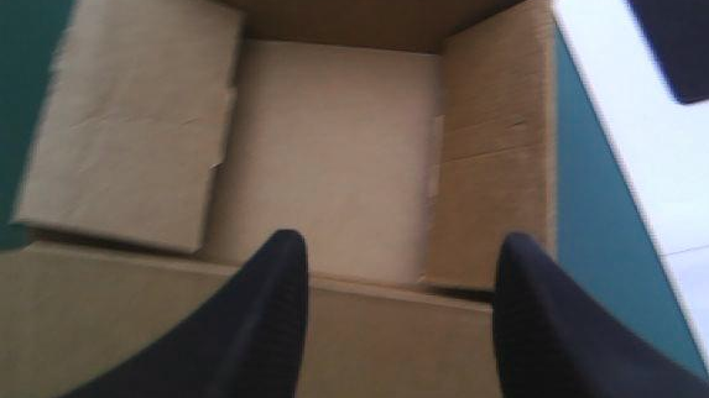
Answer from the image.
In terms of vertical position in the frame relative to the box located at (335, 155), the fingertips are further down.
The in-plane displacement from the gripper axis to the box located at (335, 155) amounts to 0.05 m left and 0.11 m down.
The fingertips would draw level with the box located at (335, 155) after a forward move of 0.30 m.
